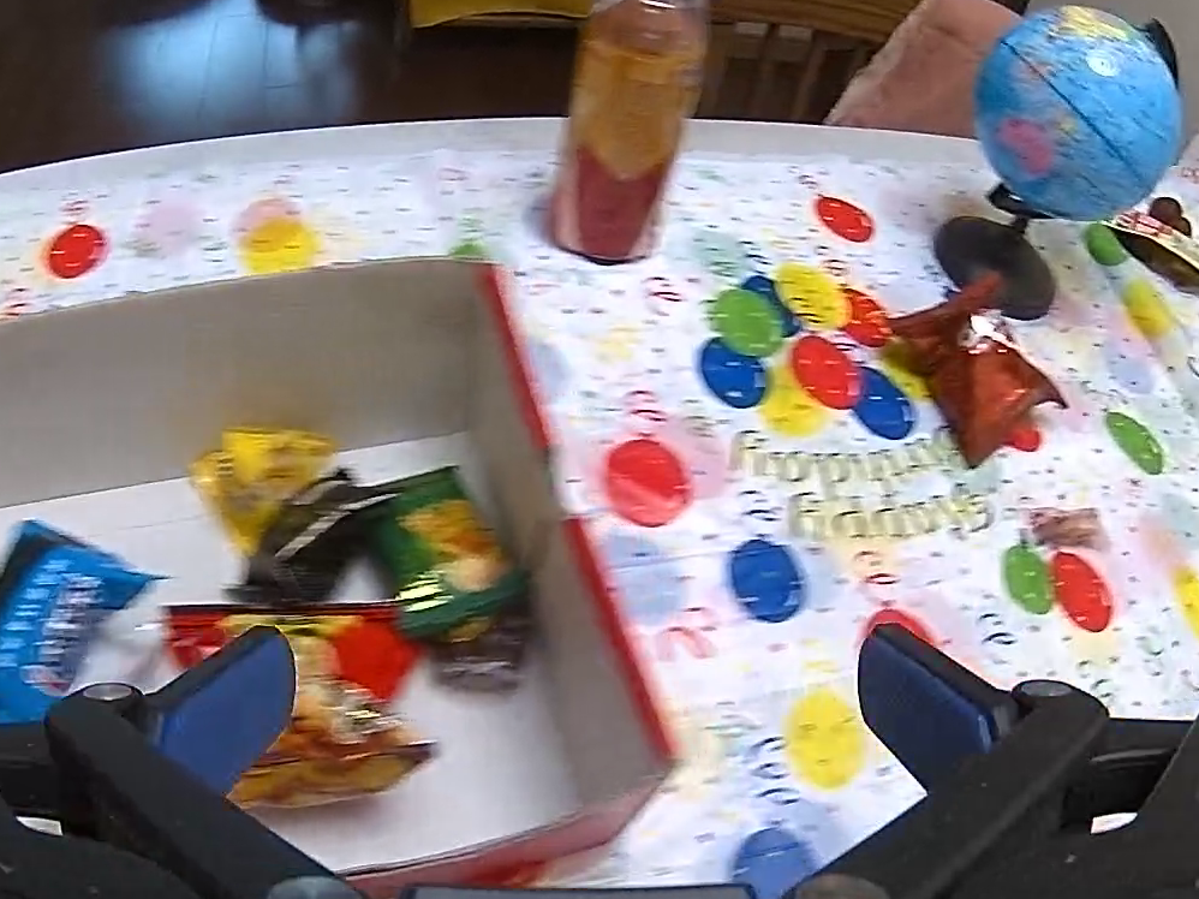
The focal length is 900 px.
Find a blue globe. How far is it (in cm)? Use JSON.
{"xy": [1075, 113], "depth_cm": 43.0}
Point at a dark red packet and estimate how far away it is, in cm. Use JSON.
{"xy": [979, 371], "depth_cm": 46.1}
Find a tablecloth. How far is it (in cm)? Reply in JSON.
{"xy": [829, 534], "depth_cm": 42.0}
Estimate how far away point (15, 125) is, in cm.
168.7
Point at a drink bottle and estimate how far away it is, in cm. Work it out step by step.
Location: (631, 101)
Edge pixels: (571, 90), (692, 113)
Span in the image = √((692 − 571)² + (113 − 90)²) = 123 px
True span ≈ 6.5 cm
Distance = focal length × true span ÷ span in the image = 900 × 6.5 ÷ 123 = 47.6 cm
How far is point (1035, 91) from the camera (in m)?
0.445
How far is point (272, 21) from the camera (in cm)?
207.4
